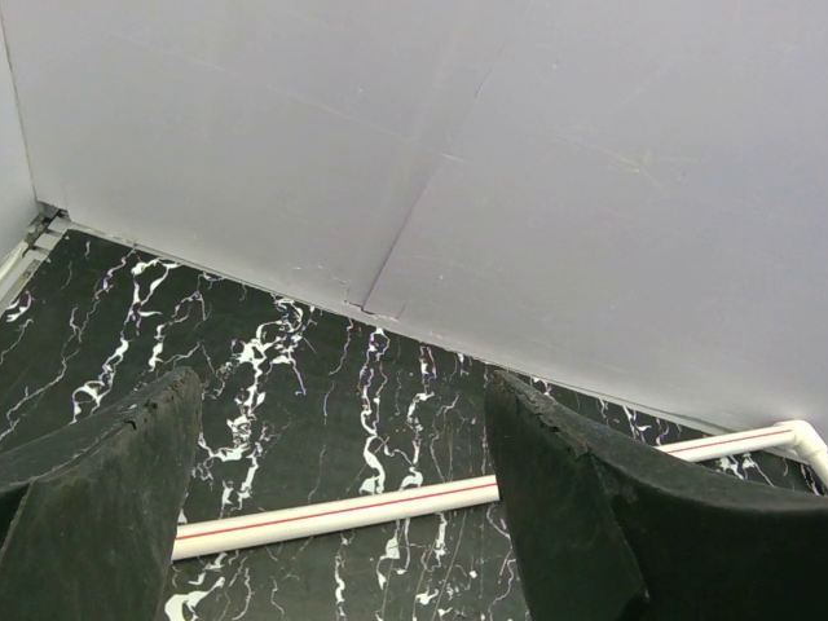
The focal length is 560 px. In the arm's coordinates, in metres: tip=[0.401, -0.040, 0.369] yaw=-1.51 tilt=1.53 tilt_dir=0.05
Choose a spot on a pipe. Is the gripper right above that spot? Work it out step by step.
Pipe: pixel (208, 537)
Going straight down, the gripper lands at: (213, 616)
Gap right in the picture ≈ -0.013 m
Gap up in the picture ≈ 0.052 m
Picture right, in the arm's axes = (cos(yaw), sin(yaw)) = (cos(-1.51), sin(-1.51)) = (0.061, -0.998)
Picture up, in the arm's axes = (-sin(yaw), cos(yaw)) = (0.998, 0.061)
Move = gap right · picture right + gap up · picture up = -0.013 · (0.061, -0.998) + 0.052 · (0.998, 0.061) = (0.051, 0.016) m
Goal = tip + move = (0.401, -0.040) + (0.051, 0.016) = (0.452, -0.024) m
Distance to move = √(0.051² + 0.016²) = 0.053 m
Lined up (within 0.02 m)? 0.053 ≥ 0.02, so no
